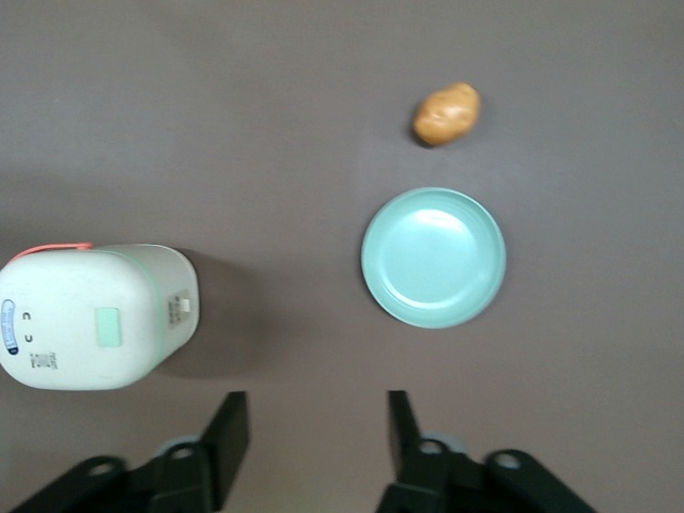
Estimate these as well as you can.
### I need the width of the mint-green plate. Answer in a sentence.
Side to side, the width of the mint-green plate is about 201 mm.

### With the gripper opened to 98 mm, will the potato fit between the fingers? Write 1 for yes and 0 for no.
1

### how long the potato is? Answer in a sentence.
Along its longest axis, the potato measures 92 mm.

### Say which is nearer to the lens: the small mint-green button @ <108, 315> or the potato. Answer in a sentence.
Out of the small mint-green button @ <108, 315> and the potato, closest to the camera is the small mint-green button.

